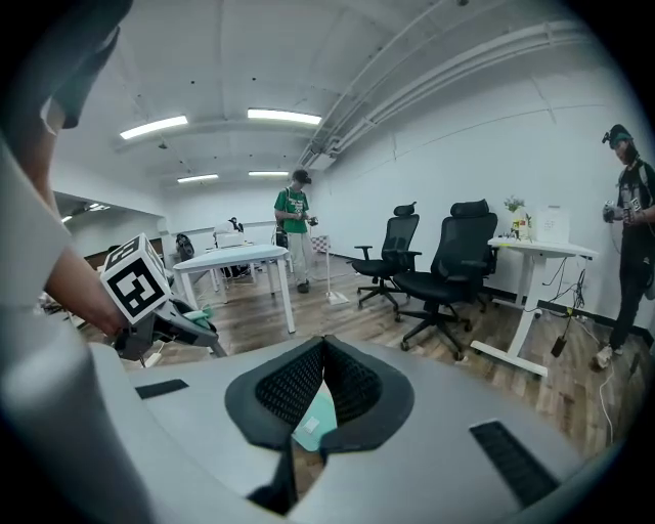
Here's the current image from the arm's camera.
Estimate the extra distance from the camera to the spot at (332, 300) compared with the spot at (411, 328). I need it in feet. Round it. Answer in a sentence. Depth difference is 2 ft.
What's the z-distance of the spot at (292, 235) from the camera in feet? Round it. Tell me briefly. Approximately 7 ft.
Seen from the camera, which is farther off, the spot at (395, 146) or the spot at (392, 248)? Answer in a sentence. The more distant is the spot at (395, 146).
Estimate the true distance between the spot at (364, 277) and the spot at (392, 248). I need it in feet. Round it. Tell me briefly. Roughly 3 ft.
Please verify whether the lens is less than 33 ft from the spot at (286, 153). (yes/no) Yes
